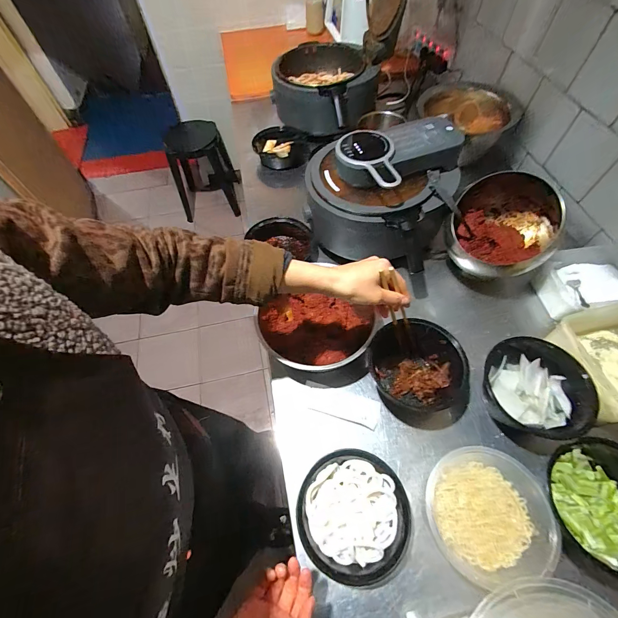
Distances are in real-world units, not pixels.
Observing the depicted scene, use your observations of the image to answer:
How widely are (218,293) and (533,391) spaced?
1.846 ft

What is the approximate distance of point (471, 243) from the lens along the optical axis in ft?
2.326

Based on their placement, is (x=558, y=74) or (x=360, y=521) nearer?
(x=360, y=521)

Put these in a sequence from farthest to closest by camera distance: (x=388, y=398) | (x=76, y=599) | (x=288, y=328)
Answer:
(x=288, y=328) > (x=388, y=398) > (x=76, y=599)

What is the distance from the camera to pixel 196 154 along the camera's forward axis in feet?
5.495

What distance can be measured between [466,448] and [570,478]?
16.6 cm

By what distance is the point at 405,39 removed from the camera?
1201 mm

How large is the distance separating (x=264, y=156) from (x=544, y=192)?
77.4cm

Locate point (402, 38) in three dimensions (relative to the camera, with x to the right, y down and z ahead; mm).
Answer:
(360, -1047, 1211)

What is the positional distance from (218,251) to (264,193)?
1931 millimetres

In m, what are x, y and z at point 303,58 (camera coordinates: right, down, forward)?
(-0.018, -0.828, 1.037)

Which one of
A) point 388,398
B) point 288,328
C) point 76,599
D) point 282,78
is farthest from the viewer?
point 282,78

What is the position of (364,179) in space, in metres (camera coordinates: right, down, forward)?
(0.114, -0.267, 0.647)

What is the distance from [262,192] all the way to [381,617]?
216.6 centimetres

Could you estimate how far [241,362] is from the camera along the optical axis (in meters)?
1.583

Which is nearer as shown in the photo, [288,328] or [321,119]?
[288,328]

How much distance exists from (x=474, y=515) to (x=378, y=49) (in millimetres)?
1156

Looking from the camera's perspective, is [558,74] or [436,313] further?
[558,74]

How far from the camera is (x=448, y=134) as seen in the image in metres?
0.649

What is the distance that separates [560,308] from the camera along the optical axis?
66.9 cm

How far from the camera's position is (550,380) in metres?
0.556

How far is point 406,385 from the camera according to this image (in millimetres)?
603

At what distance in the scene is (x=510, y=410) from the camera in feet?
1.778
